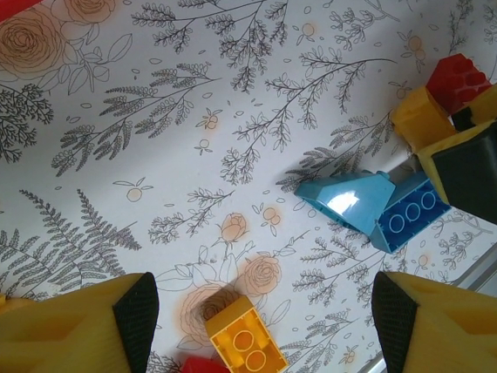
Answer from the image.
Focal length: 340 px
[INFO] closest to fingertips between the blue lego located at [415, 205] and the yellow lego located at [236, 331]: The yellow lego.
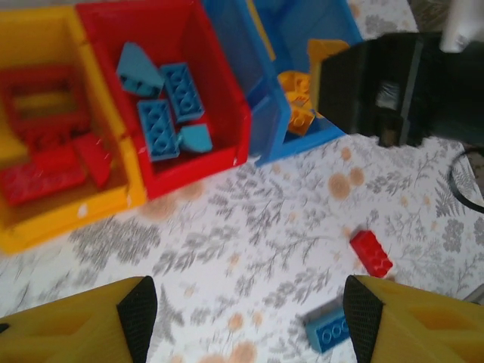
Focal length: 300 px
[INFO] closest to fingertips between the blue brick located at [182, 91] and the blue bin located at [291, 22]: The blue brick.
